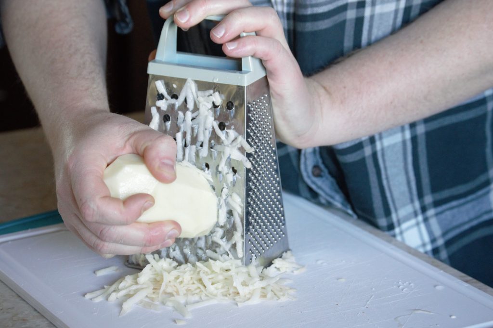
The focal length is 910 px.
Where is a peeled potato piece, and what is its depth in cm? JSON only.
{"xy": [166, 196], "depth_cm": 74.0}
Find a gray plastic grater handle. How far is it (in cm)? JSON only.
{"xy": [201, 62], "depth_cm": 79.3}
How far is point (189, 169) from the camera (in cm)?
76.5
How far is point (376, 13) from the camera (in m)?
0.91
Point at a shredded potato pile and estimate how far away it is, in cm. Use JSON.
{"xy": [200, 284], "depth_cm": 76.0}
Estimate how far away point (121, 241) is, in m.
0.72
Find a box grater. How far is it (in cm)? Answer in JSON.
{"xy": [226, 118], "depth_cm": 76.5}
